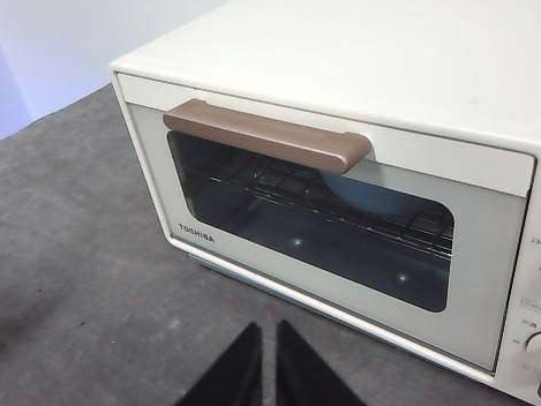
- Which is the closer of the two, the surface at (147,235) or the surface at (29,391)?
- The surface at (29,391).
- Which is the closer of the two, the surface at (283,258) or the surface at (230,83)?
- The surface at (230,83).
- Which is the closer of the two, the surface at (97,138) or the surface at (534,72)?
- The surface at (534,72).
- Find the depth of the surface at (8,381).
- 41.5 cm.
